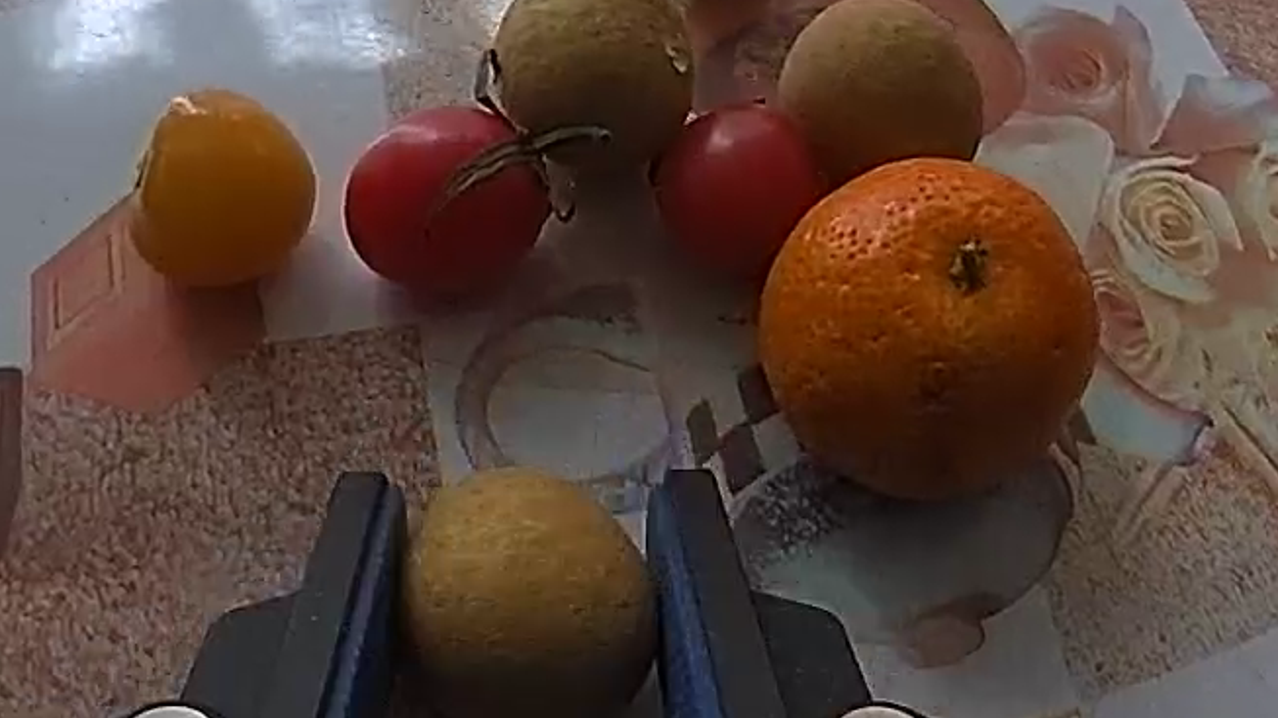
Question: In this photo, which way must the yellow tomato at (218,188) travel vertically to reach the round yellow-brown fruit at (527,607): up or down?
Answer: down

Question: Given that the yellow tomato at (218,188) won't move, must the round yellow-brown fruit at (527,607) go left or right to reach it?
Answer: left

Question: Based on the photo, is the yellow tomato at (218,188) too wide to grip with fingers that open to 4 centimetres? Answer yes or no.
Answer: No.

